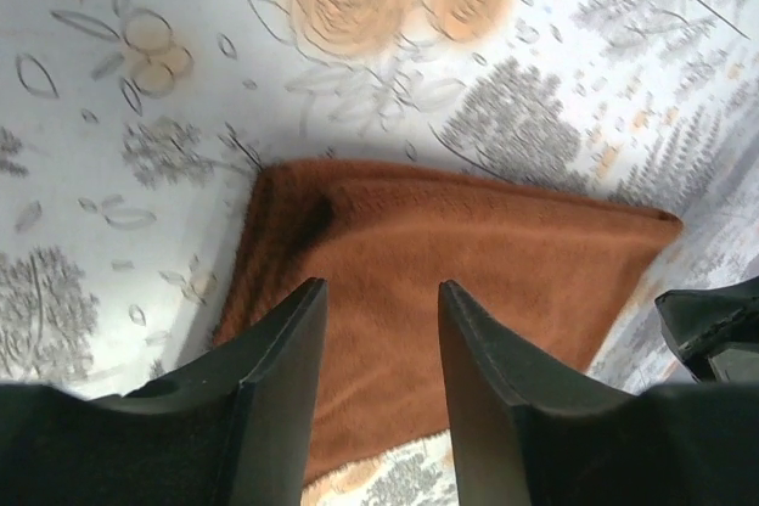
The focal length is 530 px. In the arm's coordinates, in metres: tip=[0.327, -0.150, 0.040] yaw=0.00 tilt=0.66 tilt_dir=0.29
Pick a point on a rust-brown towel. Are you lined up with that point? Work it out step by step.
Rust-brown towel: pixel (382, 226)
Where the gripper would land if lowered vertically: (342, 248)
Gap right in the picture ≈ 0.014 m
Gap up in the picture ≈ 0.004 m
Picture right, in the arm's axes = (cos(yaw), sin(yaw)) = (cos(0.00), sin(0.00)) = (1.000, 0.000)
Picture up, in the arm's axes = (-sin(yaw), cos(yaw)) = (0.000, 1.000)
Move = gap right · picture right + gap up · picture up = 0.014 · (1.000, 0.000) + 0.004 · (0.000, 1.000) = (0.014, 0.004) m
Target = tip + move = (0.327, -0.150) + (0.014, 0.004) = (0.341, -0.146) m
Distance to move = √(0.014² + 0.004²) = 0.015 m
Lined up (within 0.02 m)? 0.015 < 0.02, so yes
